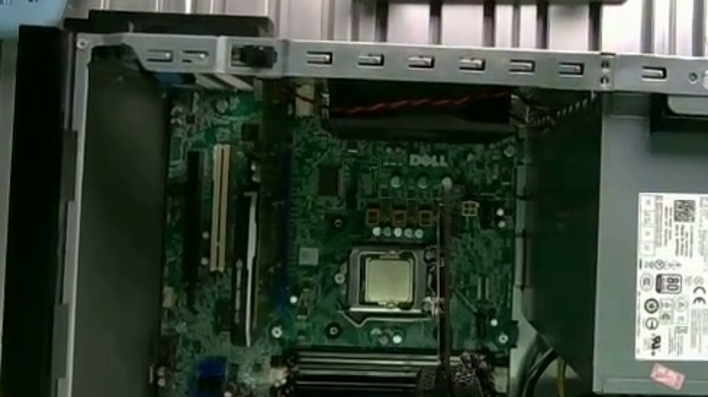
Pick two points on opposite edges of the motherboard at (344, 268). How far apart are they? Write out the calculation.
Real size ≈ 24.2 cm
Opposite edges: (165, 264), (513, 272)
Apparent size = sqrt((513 - 165)^2 + (272 - 264)^2) = 348 px
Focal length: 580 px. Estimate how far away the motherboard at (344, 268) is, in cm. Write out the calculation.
Depth = focal length * real size / apparent size = 580 * 24.2 / 348 = 40.3 cm
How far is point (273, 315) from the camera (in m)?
0.398
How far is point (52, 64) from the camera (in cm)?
24.2
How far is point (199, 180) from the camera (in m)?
0.391
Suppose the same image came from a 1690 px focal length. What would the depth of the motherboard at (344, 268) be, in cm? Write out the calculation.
Depth = focal length * real size / apparent size = 1690 * 24.2 / 348 = 117.5 cm
